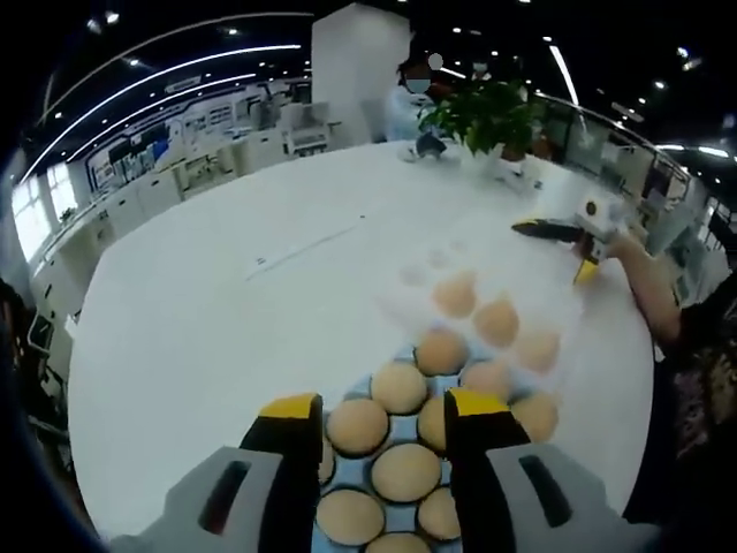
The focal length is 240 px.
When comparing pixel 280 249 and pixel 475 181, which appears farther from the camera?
pixel 475 181

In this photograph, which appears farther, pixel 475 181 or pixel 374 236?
pixel 475 181

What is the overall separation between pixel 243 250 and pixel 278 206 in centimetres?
17.2

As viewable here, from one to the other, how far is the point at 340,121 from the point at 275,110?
92.0 cm

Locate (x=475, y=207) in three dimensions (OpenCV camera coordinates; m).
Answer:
(0.217, -0.163, 0.497)

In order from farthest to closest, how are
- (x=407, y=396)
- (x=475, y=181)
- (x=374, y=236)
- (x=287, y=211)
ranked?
(x=475, y=181), (x=287, y=211), (x=374, y=236), (x=407, y=396)

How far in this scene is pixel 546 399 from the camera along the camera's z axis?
0.480 ft

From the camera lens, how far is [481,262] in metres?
0.299

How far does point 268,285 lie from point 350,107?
2996 millimetres

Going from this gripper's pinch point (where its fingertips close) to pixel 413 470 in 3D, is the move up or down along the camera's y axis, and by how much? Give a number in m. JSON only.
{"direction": "down", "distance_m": 0.060}

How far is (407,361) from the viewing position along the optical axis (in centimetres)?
18.7

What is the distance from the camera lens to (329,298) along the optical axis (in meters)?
0.289

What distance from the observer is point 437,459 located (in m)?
0.117

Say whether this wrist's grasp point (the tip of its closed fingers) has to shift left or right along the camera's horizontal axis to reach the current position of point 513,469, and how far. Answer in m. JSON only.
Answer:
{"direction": "right", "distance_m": 0.043}

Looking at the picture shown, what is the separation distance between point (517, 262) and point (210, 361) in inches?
16.13

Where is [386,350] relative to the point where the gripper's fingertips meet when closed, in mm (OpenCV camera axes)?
(11, 19, 110)

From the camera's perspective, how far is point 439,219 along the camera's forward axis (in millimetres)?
446

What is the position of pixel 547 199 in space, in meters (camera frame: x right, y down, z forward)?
(0.533, -0.255, 0.599)

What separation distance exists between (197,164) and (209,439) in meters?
5.356

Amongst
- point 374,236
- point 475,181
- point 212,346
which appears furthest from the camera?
point 475,181

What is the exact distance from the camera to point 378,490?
0.358 ft

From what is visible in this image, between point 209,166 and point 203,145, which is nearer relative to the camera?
point 203,145

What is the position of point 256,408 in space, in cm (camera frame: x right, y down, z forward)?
(-11.2, 11.7, 18.3)

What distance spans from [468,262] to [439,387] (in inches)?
7.13

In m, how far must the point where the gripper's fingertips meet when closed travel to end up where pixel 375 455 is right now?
0.064

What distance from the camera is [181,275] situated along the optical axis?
1.056 feet

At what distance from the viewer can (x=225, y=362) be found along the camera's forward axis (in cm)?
21.5
